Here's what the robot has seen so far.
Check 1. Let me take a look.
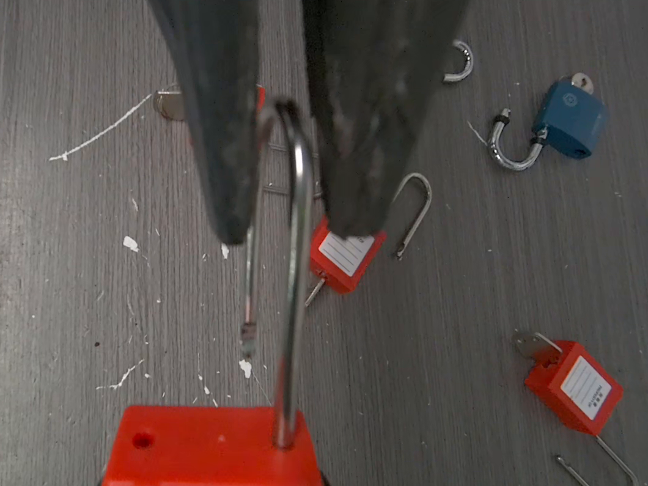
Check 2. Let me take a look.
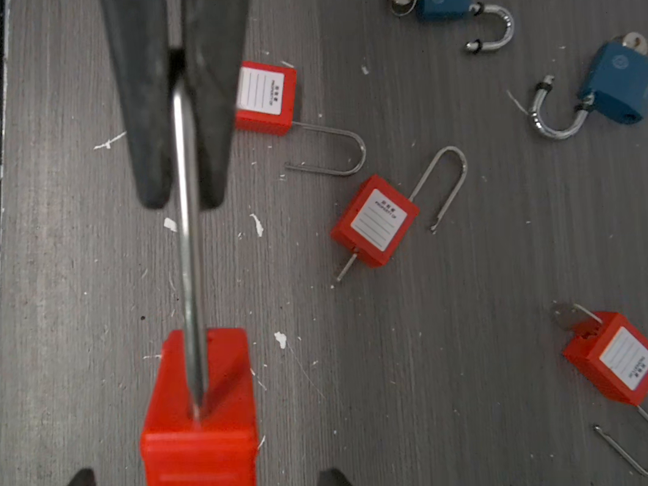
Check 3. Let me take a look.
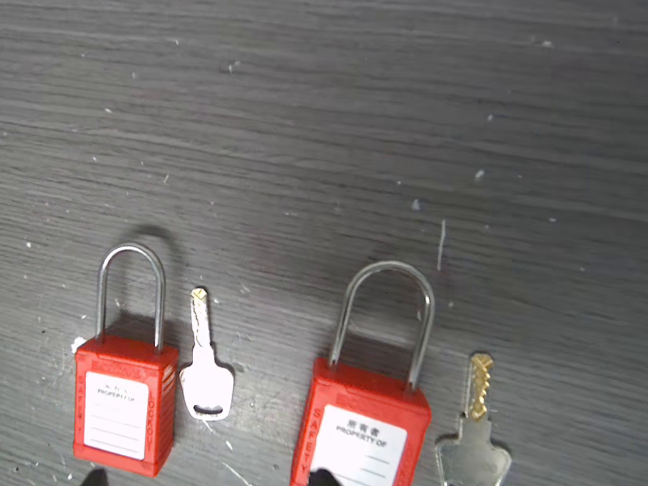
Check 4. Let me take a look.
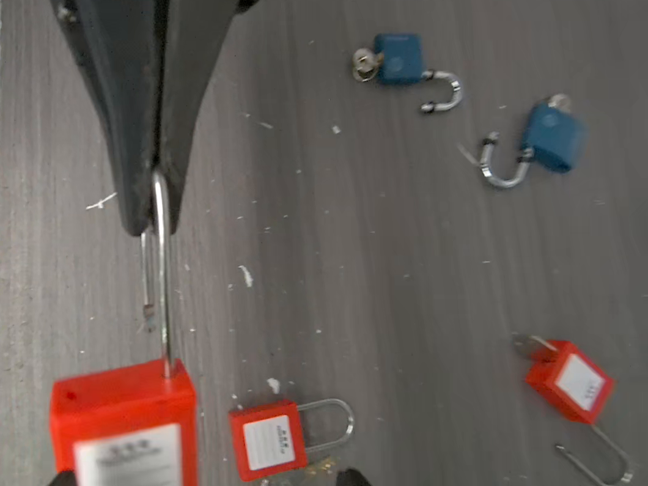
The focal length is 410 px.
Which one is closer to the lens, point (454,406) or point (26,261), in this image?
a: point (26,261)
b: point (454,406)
a
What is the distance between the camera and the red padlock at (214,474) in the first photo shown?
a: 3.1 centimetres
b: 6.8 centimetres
b
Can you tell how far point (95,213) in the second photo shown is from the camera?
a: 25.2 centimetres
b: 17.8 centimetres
a
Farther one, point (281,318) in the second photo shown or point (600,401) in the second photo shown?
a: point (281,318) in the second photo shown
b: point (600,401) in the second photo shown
b
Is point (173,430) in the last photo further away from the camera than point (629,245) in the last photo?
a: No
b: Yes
a
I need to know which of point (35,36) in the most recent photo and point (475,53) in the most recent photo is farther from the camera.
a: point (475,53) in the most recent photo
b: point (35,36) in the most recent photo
a
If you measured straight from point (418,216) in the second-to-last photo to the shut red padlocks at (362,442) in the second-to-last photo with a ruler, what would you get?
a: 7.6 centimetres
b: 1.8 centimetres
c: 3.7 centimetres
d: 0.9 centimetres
a
